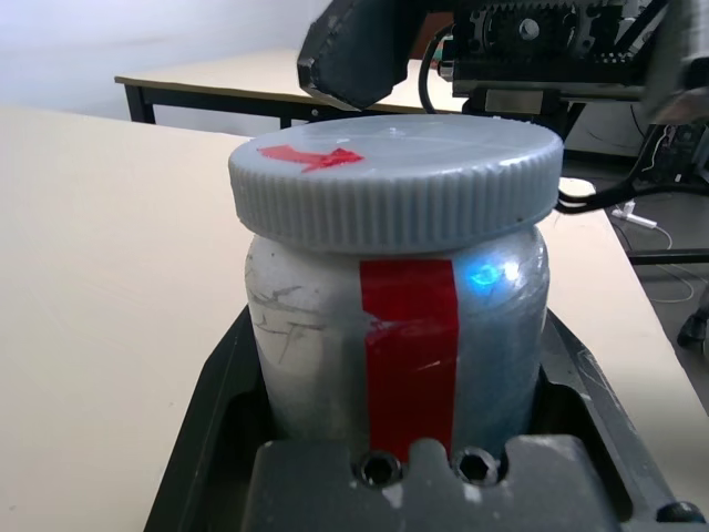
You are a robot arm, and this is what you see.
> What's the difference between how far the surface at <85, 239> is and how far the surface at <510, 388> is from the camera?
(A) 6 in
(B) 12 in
(B)
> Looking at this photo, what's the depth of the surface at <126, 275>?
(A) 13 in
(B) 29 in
(A)
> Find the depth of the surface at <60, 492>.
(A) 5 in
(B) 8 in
(B)
